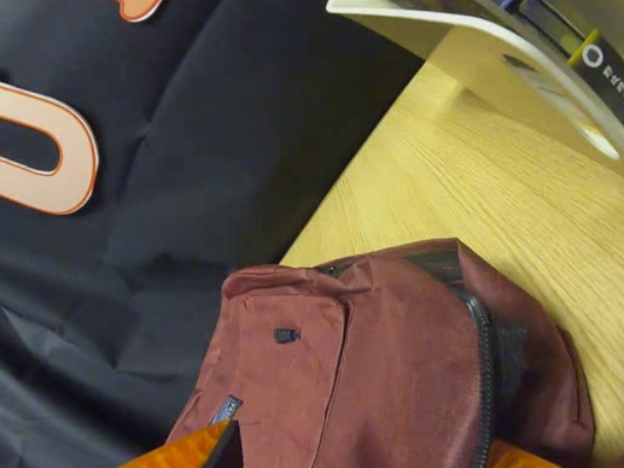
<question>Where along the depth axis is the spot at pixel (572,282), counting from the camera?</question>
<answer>184mm</answer>
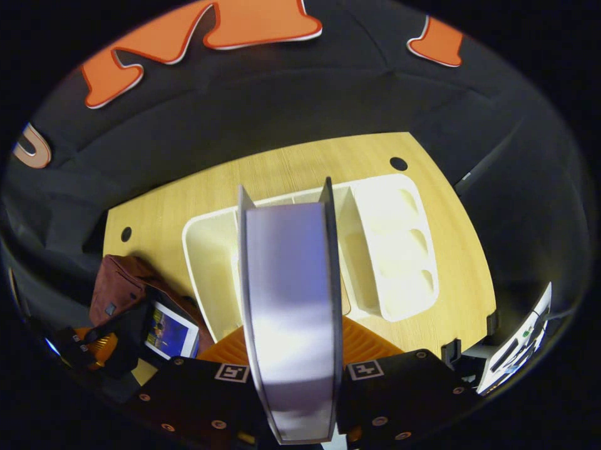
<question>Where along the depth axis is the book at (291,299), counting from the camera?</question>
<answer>75mm</answer>
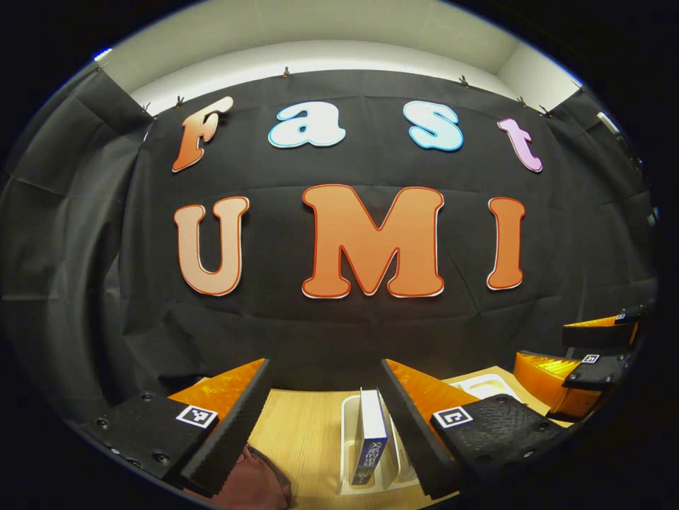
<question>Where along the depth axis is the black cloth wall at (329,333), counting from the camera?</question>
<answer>562mm</answer>
